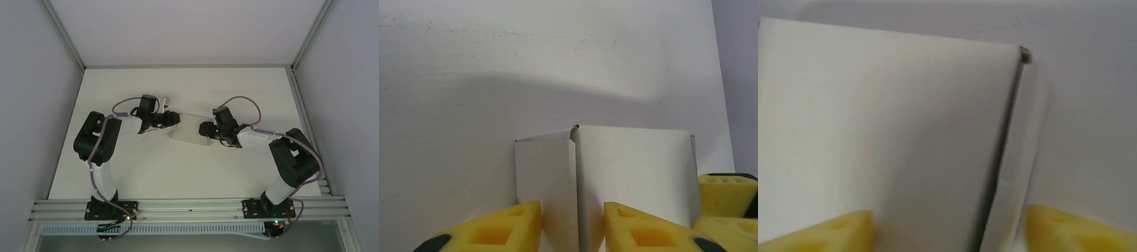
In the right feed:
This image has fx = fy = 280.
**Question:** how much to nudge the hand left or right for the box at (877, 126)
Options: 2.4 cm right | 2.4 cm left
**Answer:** 2.4 cm left

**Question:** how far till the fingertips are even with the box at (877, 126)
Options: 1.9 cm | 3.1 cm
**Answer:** 1.9 cm

